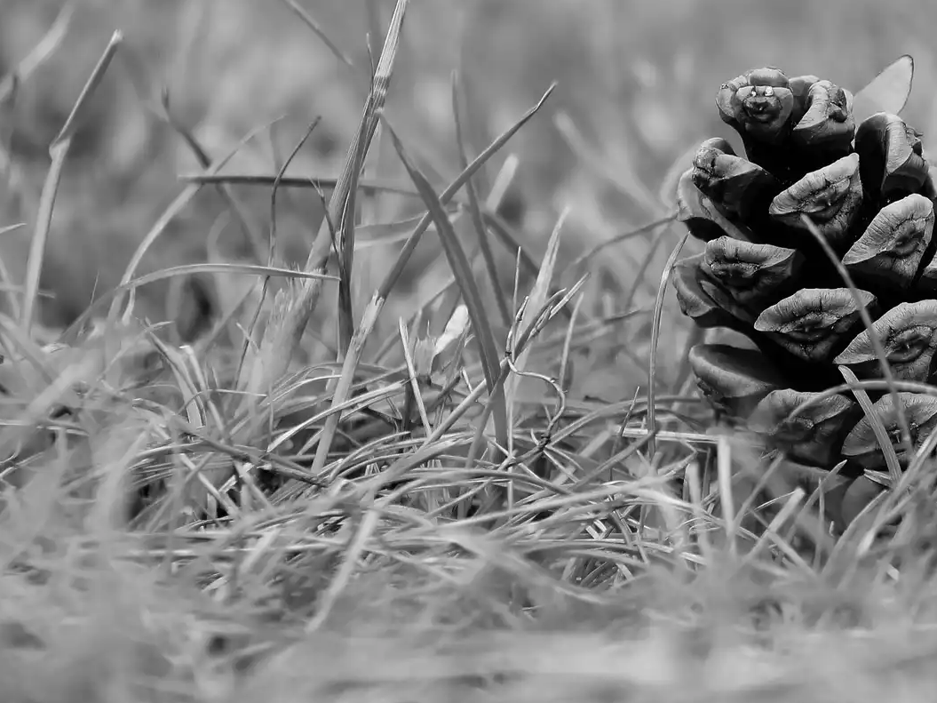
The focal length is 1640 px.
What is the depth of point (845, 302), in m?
0.20
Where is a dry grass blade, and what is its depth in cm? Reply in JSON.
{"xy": [322, 243], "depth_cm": 23.6}
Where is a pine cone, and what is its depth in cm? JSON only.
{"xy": [807, 290], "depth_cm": 20.5}
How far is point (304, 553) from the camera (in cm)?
19.6
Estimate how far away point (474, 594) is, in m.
0.18
